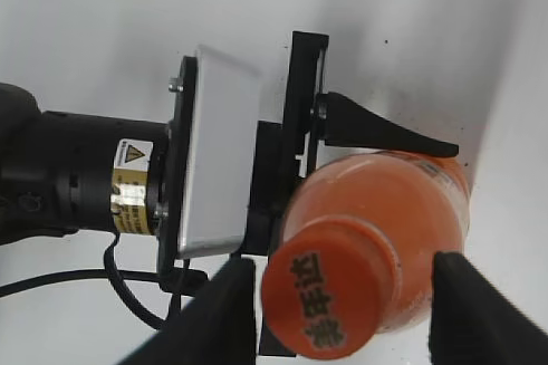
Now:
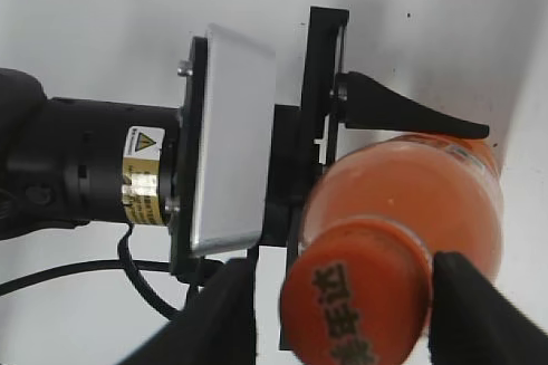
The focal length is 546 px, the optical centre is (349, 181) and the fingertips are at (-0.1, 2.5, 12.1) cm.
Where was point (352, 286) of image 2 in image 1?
[325, 273]
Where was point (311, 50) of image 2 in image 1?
[293, 72]
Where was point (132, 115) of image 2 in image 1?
[122, 128]
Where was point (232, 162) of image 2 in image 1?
[218, 171]
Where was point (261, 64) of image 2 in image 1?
[247, 83]
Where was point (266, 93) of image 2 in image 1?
[250, 110]
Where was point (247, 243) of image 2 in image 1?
[230, 247]
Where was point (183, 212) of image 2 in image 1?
[171, 218]
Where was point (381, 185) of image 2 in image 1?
[354, 191]
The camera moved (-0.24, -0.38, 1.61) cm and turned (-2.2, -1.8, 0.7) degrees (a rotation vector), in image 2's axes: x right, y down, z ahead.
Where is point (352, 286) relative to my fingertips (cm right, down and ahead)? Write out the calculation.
Match in image 1: (325, 273)
Lens distortion: small
Without the rotation = (325, 273) rotated by (2.2, 1.8, -0.7) degrees = (343, 252)
Disparity in y = 252 - 286 = -34 px
Pixels from centre = 252 - 181 = 71 px
Depth = (focal length × move down - pixels from centre × move ahead) / disparity = (546 × (-0.38) - 71 × 1.61) / (-34) = (-207.48 - 114.31) / (-34) = -321.79 / (-34) = 9.5 cm
Right of the camera = (x - centre x) × depth / focal length = (352 - 349) × 9.5 / 546 = 0.1 cm
Down from the camera = (y - centre y) × depth / focal length = (286 - 181) × 9.5 / 546 = 1.8 cm
From the fingertips = (right, down, depth) - fingertips = (0.1, 1.8, 9.5) - (-0.1, 2.5, 12.1) = (0.2, -0.7, -2.6) cm
Between the fingers? maybe
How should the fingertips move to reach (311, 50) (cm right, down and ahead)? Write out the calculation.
Match in image 1: (293, 72)
Lens distortion: small
Without the rotation = (293, 72) rotated by (2.2, 1.8, -0.7) degrees = (308, 51)
Disparity in x = 308 - 311 = -3 px, too small to triangulate
Estimated depth ≈ 24.3 cm
Right of the camera = (x - centre x) × depth / focal length = (311 - 349) × 24.3 / 546 = -1.7 cm
Down from the camera = (y - centre y) × depth / focal length = (50 - 181) × 24.3 / 546 = -5.8 cm
From the fingertips = (right, down, depth) - fingertips = (-1.7, -5.8, 24.3) - (-0.1, 2.5, 12.1) = (-1.6, -8.3, 12.2) cm
Between the fingers? no
